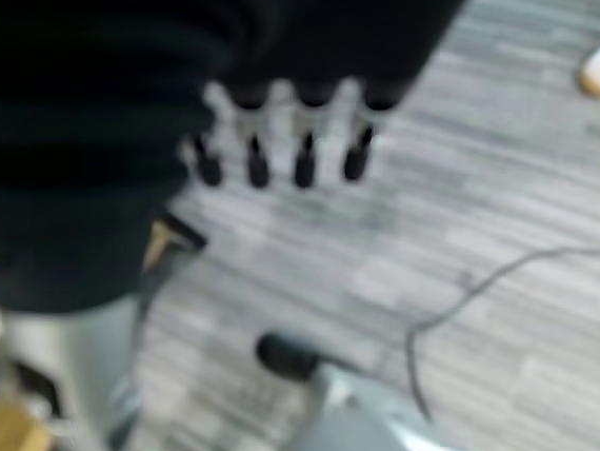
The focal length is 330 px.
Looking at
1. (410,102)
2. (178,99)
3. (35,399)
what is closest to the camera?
(178,99)

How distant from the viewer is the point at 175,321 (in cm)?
61.2

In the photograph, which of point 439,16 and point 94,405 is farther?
point 94,405

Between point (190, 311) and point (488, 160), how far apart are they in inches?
25.42

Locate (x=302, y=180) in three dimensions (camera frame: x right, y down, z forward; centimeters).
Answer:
(0.1, -2.5, 19.0)

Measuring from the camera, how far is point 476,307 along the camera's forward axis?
22.48 inches

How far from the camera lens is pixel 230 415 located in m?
0.546

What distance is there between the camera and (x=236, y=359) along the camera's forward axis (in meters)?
0.577

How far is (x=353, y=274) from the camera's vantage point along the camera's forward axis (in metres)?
0.613

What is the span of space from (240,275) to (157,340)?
194 millimetres

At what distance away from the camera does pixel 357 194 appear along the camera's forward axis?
67.2cm

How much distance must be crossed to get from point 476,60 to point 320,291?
613 mm

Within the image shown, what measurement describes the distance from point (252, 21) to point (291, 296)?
0.565 meters

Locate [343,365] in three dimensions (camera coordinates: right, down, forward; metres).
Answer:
(0.074, 0.238, 0.557)

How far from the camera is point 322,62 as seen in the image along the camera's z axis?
95mm

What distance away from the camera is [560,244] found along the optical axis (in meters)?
0.596

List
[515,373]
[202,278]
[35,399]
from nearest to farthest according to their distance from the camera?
[35,399], [515,373], [202,278]

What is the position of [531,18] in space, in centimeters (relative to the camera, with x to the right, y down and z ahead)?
(52.2, -46.7, 79.2)

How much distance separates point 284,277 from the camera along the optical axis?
0.624m

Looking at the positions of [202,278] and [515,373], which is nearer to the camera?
[515,373]

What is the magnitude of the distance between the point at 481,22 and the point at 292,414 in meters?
0.926

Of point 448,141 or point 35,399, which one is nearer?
point 35,399

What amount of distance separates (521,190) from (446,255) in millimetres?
192
